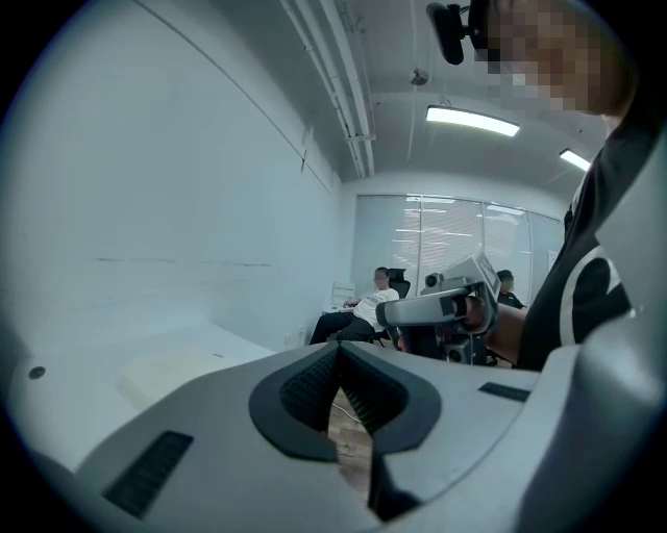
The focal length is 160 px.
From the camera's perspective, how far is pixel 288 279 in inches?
54.44

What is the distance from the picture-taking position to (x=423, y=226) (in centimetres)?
232.5

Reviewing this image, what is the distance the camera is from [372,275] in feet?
8.288

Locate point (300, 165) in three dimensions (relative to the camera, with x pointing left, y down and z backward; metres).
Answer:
(0.355, -0.991, -1.398)

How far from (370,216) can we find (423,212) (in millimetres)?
886

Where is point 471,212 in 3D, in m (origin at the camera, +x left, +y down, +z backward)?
(-2.274, -0.868, -2.104)

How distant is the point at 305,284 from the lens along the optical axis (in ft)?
5.581

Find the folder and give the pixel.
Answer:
(172,370)

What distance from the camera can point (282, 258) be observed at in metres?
1.285

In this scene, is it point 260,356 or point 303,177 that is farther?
point 303,177

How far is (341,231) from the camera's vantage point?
264.3 centimetres

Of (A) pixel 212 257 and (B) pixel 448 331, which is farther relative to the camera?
(A) pixel 212 257

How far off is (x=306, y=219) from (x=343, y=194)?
53.63 inches

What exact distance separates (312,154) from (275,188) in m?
0.846

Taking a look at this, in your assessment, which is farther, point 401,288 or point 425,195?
point 425,195

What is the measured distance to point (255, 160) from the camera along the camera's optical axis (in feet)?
2.877

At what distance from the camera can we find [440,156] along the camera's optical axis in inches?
87.13

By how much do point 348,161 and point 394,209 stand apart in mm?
1278
